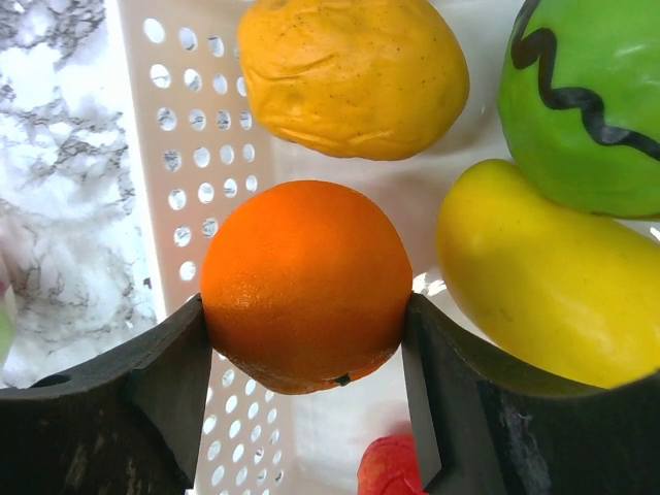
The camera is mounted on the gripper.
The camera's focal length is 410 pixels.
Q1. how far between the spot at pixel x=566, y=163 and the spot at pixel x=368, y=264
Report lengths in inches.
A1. Roughly 2.3 inches

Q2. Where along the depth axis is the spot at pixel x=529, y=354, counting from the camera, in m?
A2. Roughly 0.137 metres

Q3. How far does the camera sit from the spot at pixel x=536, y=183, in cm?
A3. Roughly 12.1 centimetres

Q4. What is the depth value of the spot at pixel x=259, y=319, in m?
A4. Roughly 0.114 metres

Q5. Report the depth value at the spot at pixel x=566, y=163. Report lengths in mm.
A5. Roughly 101 millimetres

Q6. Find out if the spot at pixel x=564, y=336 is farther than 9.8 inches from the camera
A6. No

